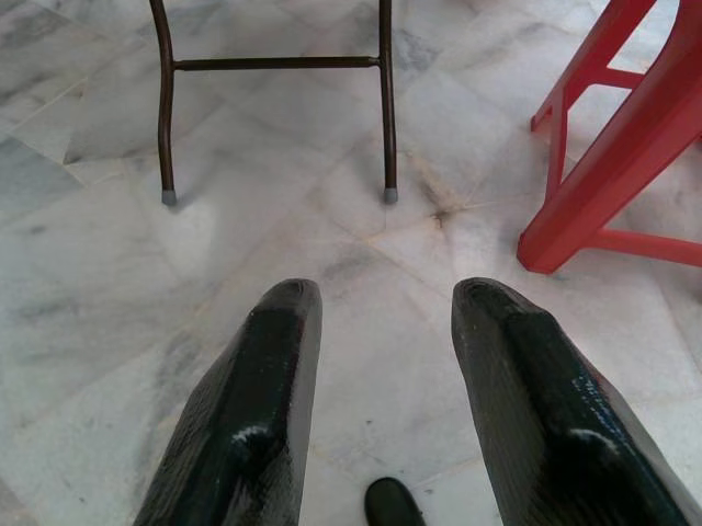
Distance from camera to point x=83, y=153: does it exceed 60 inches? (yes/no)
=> no
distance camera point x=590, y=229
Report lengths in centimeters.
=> 62.2 centimeters
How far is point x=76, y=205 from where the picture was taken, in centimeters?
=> 86.0 centimeters
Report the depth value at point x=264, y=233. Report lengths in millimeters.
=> 811 millimeters
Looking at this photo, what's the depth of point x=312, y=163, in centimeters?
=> 86.5 centimeters
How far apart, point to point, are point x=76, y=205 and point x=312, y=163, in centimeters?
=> 47.1 centimeters
